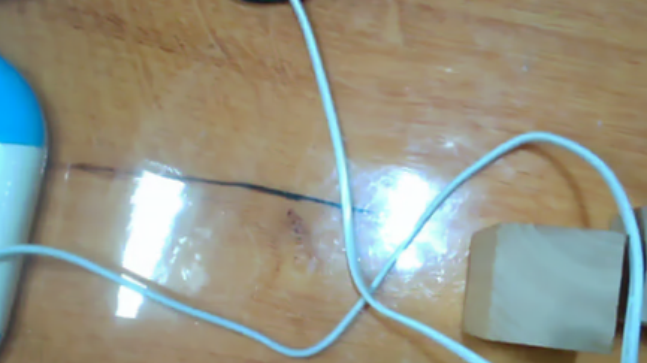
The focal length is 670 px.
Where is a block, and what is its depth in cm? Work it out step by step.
Location: (546, 269)
Endpoints: (537, 345), (549, 226)
Size in the image = sqrt((549 - 537)^2 + (345 - 226)^2) = 120 px
Physical size: about 4.7 cm
Depth = focal length * physical size / size in the image = 670 * 4.7 / 120 = 26.2 cm
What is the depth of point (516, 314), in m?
0.268
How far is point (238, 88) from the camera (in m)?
0.332
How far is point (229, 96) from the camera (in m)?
0.332
